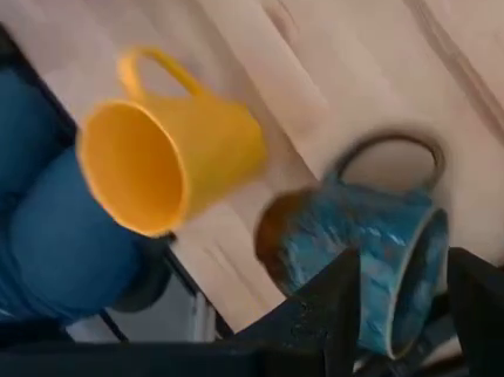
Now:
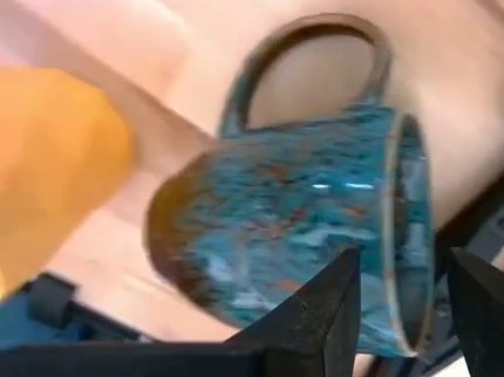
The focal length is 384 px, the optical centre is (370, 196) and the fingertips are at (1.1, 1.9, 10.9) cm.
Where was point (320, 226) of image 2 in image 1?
[366, 253]
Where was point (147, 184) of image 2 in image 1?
[259, 191]
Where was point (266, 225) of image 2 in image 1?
[336, 241]
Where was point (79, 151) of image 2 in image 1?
[239, 159]
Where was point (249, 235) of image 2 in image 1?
[327, 245]
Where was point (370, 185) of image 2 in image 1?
[403, 242]
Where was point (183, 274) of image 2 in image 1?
[275, 252]
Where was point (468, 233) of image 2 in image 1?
[443, 310]
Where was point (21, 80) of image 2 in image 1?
[217, 106]
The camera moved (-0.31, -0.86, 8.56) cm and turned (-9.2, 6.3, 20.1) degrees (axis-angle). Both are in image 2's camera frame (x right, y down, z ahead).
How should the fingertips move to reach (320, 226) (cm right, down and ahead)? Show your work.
In image 1: (366, 253)
Lens distortion: small
With the camera's turn undone = (366, 253) rotated by (9.2, -6.3, -20.1) degrees = (334, 197)
Shift in y = 197 - 226 = -29 px
Pixels from centre = 197 - 196 = 1 px
Depth = (focal length × move down - pixels from centre × move ahead) / shift = (384 × (-0.86) - 1 × 8.56) / (-29) = (-330.24 - 8.56) / (-29) = -338.8 / (-29) = 11.7 cm
Right of the camera = (x - centre x) × depth / focal length = (320 - 370) × 11.7 / 384 = -1.5 cm
Down from the camera = (y - centre y) × depth / focal length = (226 - 196) × 11.7 / 384 = 0.9 cm
From the fingertips = (right, down, depth) - fingertips = (-1.5, 0.9, 11.7) - (1.1, 1.9, 10.9) = (-2.6, -1.0, 0.8) cm
Between the fingers? maybe
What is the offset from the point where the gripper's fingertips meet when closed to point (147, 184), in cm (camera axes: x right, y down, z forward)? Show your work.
In image 1: (259, 191)
Lens distortion: small
With the camera's turn undone = (259, 191) rotated by (9.2, -6.3, -20.1) degrees = (206, 177)
Shift in x = 206 - 147 = 59 px
Pixels from centre = 206 - 370 = -164 px
Depth = (focal length × move right - pixels from centre × move ahead) / shift = (384 × (-0.31) - (-164) × 8.56) / 59 = (-119.04 - (-1403.84)) / 59 = 1284.8 / 59 = 21.8 cm
Right of the camera ≈ -12.9 cm
Down from the camera ≈ -0.7 cm
From the fingertips = (right, down, depth) - fingertips = (-12.9, -0.7, 21.8) - (1.1, 1.9, 10.9) = (-14.0, -2.6, 10.9) cm
Between the fingers? no
